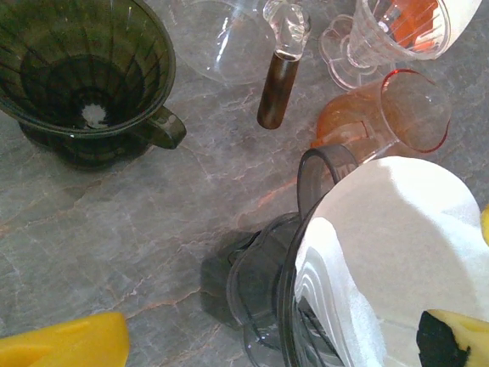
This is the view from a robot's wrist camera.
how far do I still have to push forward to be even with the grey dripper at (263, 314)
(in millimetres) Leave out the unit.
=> 65
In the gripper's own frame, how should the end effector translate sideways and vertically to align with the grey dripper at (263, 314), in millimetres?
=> left: 4, down: 58
